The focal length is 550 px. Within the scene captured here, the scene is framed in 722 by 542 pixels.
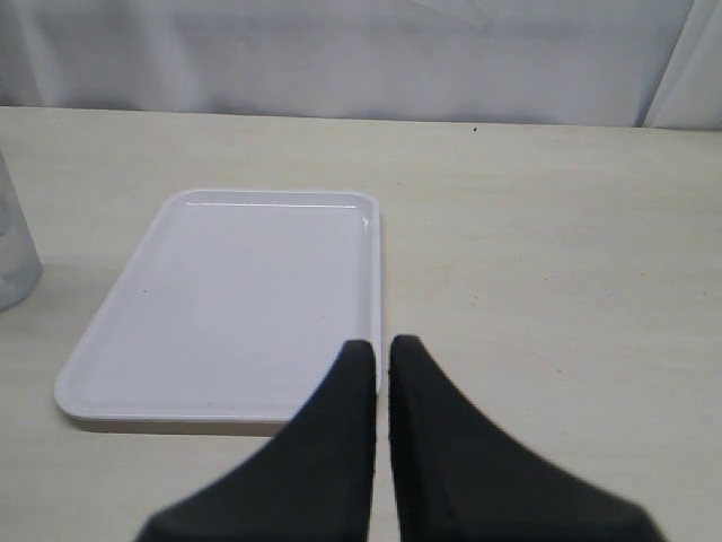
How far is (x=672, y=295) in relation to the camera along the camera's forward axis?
1.461 feet

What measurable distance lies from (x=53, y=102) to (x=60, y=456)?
0.588 m

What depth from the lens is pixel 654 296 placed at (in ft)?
1.455

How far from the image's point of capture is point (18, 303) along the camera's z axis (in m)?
0.416

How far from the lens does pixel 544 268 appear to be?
1.540 ft

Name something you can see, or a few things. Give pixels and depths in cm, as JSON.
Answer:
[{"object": "tray", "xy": [226, 294], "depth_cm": 42.9}]

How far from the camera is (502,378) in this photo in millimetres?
369

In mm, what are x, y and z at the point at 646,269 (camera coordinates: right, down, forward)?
(242, 19, 473)

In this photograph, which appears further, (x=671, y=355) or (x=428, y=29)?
(x=428, y=29)

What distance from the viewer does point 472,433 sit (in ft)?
0.250

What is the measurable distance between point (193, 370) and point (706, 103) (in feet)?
2.222

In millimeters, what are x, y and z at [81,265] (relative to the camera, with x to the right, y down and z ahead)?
(-226, 16, 455)

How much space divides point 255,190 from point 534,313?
0.282m

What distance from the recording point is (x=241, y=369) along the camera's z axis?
368 millimetres

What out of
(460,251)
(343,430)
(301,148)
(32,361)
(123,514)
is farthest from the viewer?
(301,148)

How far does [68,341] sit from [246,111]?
0.435m

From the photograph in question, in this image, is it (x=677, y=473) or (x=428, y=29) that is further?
(x=428, y=29)

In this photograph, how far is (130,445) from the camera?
321 mm
